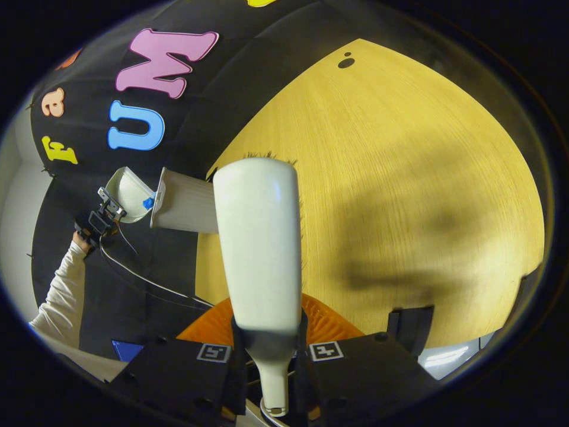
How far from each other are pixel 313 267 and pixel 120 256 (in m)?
1.206

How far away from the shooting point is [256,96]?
631 millimetres

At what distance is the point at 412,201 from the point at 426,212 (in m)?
0.027

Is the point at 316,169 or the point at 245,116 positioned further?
the point at 245,116

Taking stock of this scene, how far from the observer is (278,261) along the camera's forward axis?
0.276 ft

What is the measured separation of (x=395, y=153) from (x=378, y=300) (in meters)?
0.240

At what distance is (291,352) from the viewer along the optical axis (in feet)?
0.295

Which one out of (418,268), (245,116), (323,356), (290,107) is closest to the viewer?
(323,356)

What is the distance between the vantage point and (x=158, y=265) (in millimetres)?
987

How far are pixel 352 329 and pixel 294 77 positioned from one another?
779 millimetres

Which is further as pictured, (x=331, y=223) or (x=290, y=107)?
(x=290, y=107)

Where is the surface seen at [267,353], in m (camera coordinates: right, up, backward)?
(-0.007, -0.098, -0.087)

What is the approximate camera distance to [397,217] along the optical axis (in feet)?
0.748

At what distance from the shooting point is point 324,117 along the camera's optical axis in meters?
0.385

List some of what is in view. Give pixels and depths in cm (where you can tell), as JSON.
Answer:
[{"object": "white sleeve", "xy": [60, 296]}, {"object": "yellow wood-grain desktop", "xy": [417, 177], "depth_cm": 21.0}, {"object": "cream-handled small broom", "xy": [256, 236], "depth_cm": 8.2}]

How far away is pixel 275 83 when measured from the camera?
55.8 centimetres

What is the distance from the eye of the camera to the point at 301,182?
404 mm

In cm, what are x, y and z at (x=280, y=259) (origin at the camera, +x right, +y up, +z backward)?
(-0.2, -2.4, -8.4)
